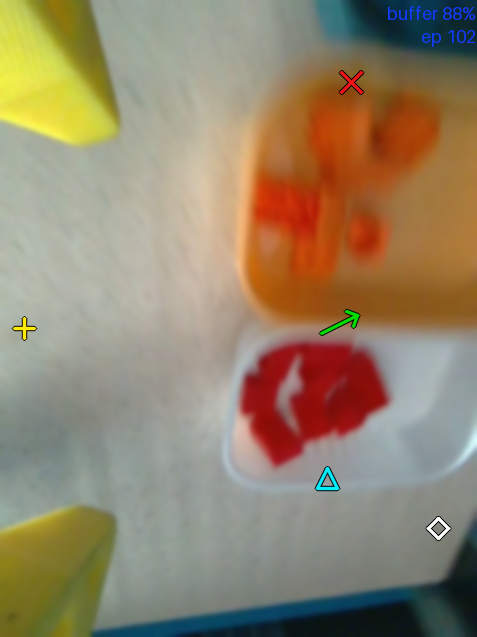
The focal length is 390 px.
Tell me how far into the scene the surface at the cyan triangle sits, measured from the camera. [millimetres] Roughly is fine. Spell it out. three hundred sixty millimetres
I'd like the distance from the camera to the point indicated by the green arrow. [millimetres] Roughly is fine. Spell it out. two hundred eighty-nine millimetres
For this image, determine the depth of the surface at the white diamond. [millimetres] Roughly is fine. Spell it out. five hundred thirty-six millimetres
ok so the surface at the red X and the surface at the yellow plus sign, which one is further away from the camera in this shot the surface at the yellow plus sign
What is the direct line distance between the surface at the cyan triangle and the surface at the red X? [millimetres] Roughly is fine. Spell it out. three hundred nineteen millimetres
